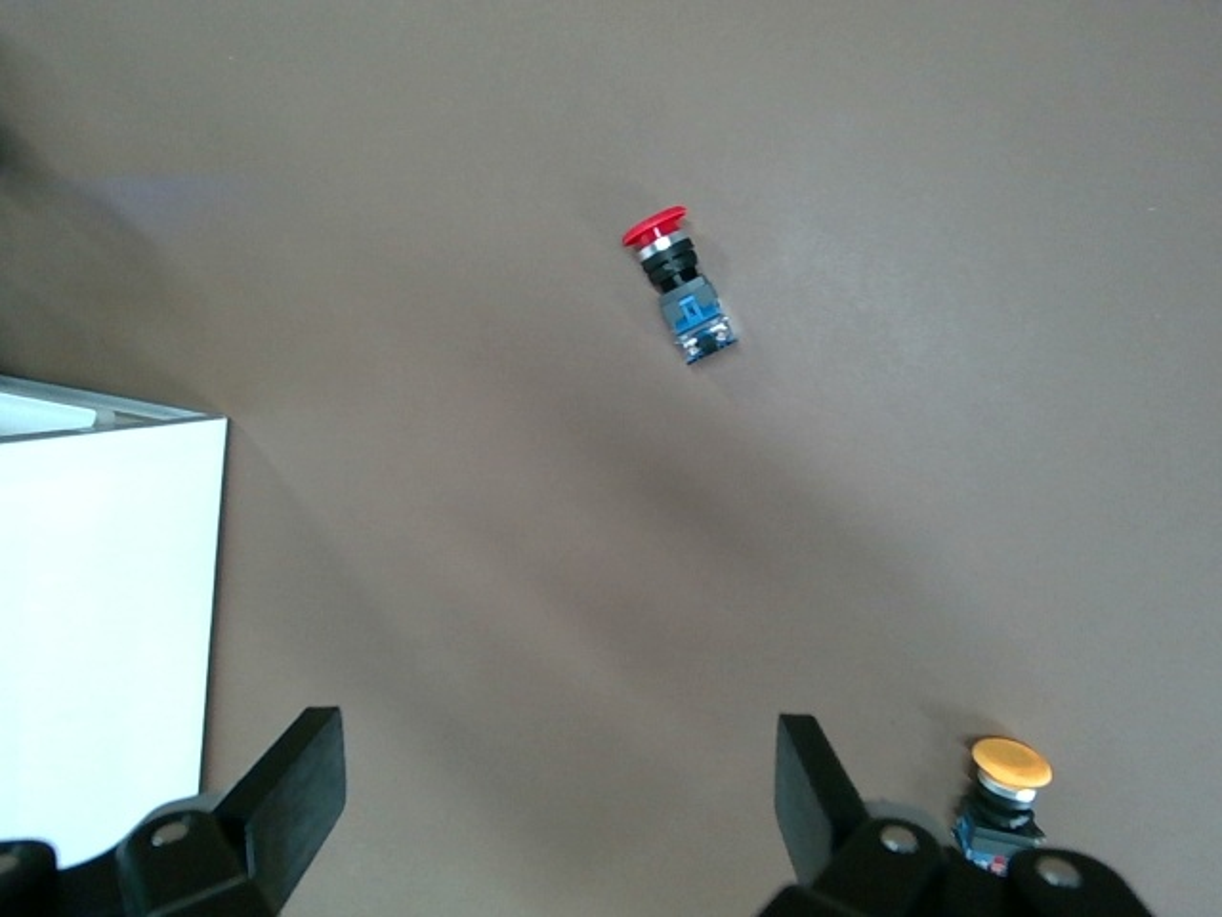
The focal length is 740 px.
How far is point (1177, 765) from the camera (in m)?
0.40
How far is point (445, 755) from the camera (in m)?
0.50
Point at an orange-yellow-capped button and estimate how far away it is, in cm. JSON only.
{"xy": [1003, 780], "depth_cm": 39.5}
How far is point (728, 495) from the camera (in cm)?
43.0
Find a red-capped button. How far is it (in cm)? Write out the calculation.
Pixel: (678, 287)
Edges: (649, 217), (715, 350)
Size in the image = sqrt((715 - 649)^2 + (350 - 217)^2) = 148 px
Physical size: about 7.7 cm
Distance from the camera = focal length * physical size / size in the image = 740 * 7.7 / 148 = 38.5 cm
